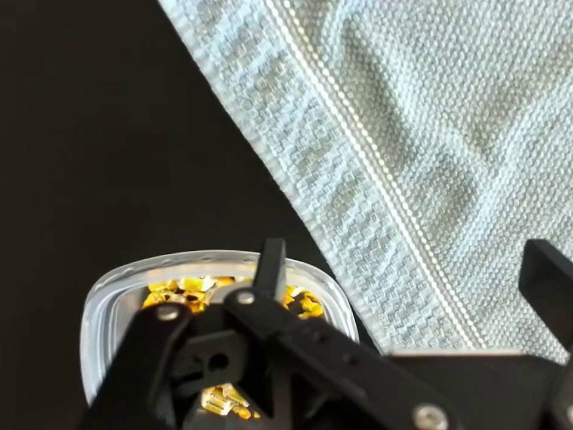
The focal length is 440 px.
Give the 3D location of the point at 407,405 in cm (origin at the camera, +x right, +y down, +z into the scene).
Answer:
(2.0, 3.1, 6.9)

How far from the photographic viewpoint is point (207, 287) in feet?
0.921

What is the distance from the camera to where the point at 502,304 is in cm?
29.3

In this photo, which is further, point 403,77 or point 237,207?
point 237,207

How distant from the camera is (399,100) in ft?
0.837

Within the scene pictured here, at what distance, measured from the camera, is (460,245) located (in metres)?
0.283

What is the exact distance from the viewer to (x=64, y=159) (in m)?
0.294

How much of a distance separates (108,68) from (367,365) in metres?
0.256

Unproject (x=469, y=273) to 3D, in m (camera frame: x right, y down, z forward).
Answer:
(0.125, 0.040, 0.288)

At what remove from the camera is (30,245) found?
0.314m

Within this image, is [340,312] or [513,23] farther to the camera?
[340,312]

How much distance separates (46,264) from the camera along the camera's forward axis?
31.7cm

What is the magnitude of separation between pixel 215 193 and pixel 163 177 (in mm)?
34

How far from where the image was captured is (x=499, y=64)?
24.7cm

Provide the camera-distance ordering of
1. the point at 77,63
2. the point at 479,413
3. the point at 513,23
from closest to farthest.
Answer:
1. the point at 479,413
2. the point at 513,23
3. the point at 77,63

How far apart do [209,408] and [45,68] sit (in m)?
0.243

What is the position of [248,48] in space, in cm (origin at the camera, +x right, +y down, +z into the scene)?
(-2.2, -9.7, 25.8)

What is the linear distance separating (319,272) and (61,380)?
218 millimetres

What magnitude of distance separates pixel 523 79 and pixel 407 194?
0.096 metres

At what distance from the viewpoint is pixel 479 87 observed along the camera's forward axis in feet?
0.827

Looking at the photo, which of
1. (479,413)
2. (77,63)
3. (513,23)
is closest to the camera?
(479,413)

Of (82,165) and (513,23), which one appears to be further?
(82,165)

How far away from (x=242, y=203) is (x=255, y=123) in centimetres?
5.4
